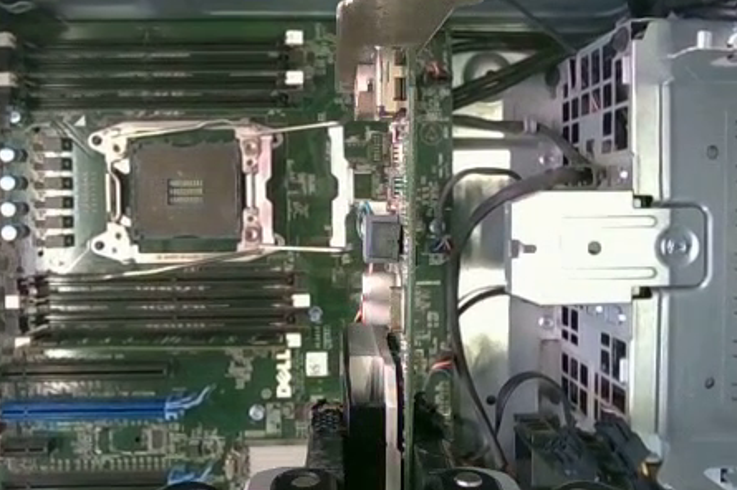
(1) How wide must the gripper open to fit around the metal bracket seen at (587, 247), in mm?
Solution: ~47 mm
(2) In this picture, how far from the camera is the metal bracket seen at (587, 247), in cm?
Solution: ~27.6 cm
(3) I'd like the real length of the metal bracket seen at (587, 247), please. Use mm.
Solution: ~85 mm
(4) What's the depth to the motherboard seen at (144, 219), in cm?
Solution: ~34.6 cm
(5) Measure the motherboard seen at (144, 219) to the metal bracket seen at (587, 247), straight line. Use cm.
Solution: ~22.1 cm
